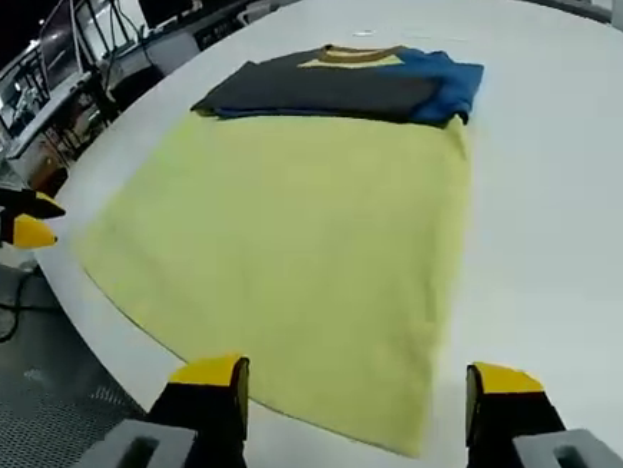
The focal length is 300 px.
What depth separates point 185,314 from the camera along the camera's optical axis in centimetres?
18.5

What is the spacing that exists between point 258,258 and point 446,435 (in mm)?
151

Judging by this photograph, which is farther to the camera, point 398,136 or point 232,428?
point 398,136

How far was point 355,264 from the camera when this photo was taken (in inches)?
6.86

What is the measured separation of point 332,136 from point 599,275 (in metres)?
0.235

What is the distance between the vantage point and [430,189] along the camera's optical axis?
7.59 inches

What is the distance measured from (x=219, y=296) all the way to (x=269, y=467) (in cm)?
10.8

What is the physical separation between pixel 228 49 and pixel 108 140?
1.143 feet

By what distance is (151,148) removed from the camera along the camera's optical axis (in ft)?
1.183

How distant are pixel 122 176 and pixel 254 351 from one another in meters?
0.314

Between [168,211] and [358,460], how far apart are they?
0.805 ft

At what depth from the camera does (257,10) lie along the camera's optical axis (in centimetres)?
189.2

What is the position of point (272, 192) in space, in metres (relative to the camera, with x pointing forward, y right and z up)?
(0.231, -0.030, 0.032)

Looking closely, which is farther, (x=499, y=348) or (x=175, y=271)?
(x=175, y=271)

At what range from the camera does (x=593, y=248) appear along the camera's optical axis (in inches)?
5.08

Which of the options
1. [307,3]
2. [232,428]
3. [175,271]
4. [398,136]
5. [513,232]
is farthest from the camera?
[307,3]

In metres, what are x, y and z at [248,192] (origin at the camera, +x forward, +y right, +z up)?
(0.239, -0.051, 0.033)

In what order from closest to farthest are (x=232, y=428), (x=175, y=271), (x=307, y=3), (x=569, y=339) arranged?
(x=232, y=428), (x=569, y=339), (x=175, y=271), (x=307, y=3)

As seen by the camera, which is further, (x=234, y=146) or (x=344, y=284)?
(x=234, y=146)

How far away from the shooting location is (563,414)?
8.8cm

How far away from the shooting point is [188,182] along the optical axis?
27.4cm

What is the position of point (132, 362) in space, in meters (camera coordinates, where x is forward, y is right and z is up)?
(0.171, -0.128, -0.089)

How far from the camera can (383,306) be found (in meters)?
0.154
